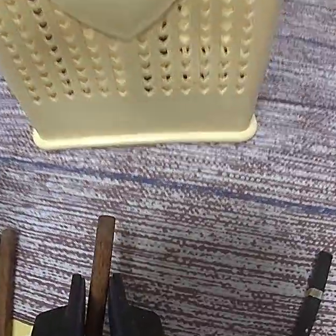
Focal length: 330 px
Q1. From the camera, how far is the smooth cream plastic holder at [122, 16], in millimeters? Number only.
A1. 121

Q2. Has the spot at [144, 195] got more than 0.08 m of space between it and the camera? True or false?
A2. true

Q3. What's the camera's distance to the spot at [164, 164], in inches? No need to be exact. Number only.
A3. 7

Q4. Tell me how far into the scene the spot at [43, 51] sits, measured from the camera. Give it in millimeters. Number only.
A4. 134

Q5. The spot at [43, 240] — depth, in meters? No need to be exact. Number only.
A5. 0.15

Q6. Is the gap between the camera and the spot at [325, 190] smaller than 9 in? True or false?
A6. true

